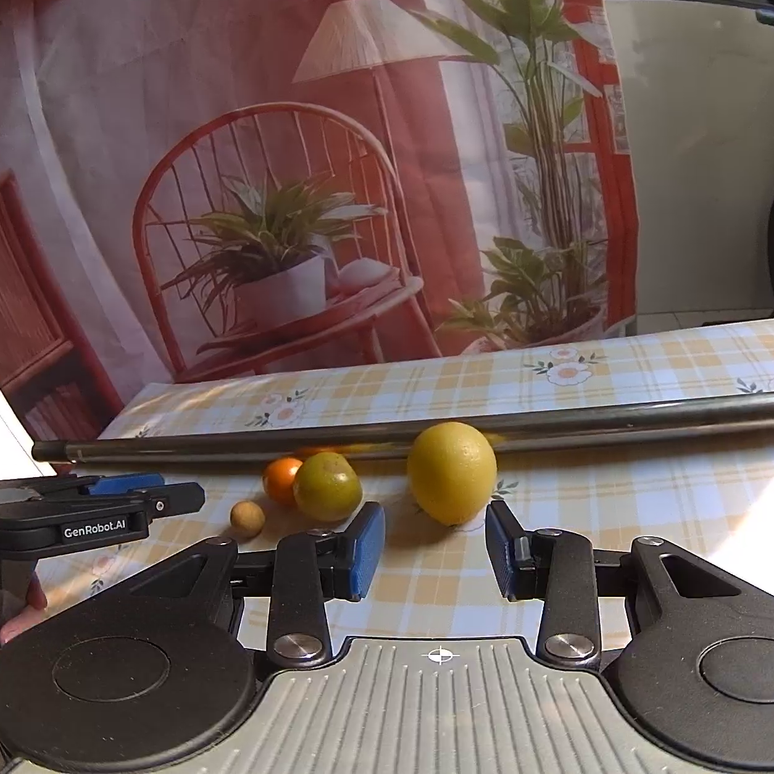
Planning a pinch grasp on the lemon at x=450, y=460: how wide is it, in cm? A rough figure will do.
Maybe 5 cm.
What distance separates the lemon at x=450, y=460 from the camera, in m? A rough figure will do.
I'd say 0.26 m.
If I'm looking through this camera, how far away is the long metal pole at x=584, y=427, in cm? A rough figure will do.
Its depth is about 29 cm.
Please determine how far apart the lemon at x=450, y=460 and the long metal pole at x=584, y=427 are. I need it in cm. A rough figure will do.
Estimated: 10 cm.
